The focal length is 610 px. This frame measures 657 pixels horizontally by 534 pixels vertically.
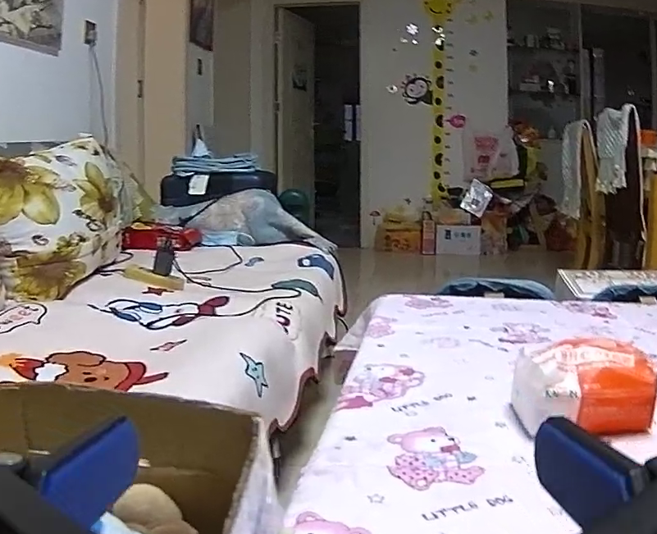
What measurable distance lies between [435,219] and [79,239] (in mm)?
2840

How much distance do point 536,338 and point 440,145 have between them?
326.7cm

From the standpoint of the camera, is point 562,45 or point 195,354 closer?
point 195,354

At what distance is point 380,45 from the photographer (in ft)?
12.50

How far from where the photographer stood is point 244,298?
50.20 inches

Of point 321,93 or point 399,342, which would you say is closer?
point 399,342

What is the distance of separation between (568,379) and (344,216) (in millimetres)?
4091

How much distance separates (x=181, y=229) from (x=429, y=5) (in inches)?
107.66

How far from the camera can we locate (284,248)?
176.2cm

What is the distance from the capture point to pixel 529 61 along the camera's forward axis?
4.24 meters

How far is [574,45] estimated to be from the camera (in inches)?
165.19

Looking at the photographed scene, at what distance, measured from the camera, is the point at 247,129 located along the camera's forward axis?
3.84 m

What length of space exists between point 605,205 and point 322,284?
1376 millimetres

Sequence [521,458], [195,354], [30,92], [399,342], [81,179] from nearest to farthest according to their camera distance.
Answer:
1. [521,458]
2. [399,342]
3. [195,354]
4. [81,179]
5. [30,92]

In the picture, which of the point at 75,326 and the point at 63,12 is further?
the point at 63,12

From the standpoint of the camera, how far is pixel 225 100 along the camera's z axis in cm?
356.5

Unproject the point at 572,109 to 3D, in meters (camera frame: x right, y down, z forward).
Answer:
(1.838, -1.195, 4.282)

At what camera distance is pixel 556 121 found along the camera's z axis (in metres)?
4.29

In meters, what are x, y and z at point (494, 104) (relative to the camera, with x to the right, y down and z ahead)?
(1.066, -1.052, 3.784)

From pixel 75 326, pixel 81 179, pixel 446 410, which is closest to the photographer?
pixel 446 410

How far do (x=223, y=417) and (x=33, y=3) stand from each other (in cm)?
167.2

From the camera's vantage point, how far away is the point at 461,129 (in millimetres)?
3827

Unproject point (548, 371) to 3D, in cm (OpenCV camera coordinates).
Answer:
(17.7, 8.4, 47.0)
